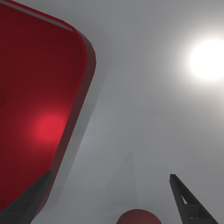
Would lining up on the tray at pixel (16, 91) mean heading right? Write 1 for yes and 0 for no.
0
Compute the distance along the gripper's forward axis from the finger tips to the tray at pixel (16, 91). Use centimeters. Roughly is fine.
13 cm
